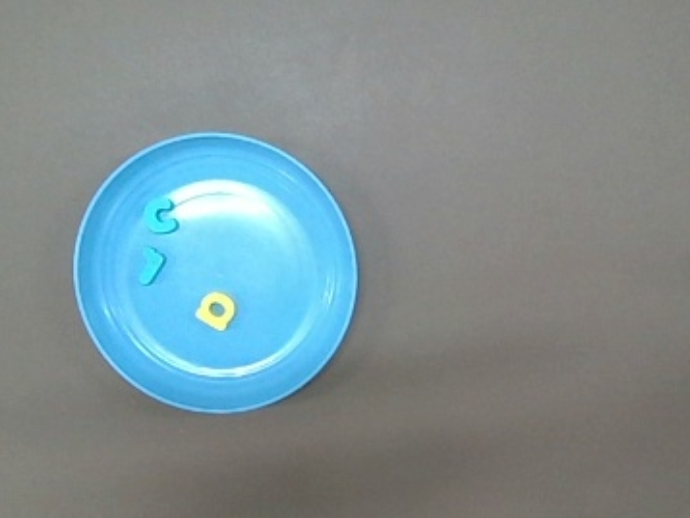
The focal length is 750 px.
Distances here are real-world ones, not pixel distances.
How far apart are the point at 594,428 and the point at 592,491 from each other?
2.09 inches

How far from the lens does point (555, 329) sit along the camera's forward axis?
1.869 feet

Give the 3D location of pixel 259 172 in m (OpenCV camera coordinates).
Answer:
(-0.060, -0.060, 0.543)

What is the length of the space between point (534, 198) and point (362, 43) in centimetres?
16.7

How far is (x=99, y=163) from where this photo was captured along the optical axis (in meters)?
0.55

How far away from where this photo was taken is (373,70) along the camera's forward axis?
55.1cm

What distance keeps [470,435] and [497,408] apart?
30mm

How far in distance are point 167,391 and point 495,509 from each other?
0.27 meters

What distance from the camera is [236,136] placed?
522mm

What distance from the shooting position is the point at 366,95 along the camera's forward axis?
0.55 meters

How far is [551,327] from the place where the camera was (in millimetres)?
569

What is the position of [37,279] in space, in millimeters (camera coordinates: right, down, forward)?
(-224, 16, 550)

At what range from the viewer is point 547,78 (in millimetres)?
556

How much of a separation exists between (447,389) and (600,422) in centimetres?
12.5

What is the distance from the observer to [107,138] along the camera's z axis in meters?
0.55

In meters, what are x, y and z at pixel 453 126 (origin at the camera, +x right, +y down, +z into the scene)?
(0.079, -0.095, 0.556)

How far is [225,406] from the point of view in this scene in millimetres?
541

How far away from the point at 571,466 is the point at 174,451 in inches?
12.23
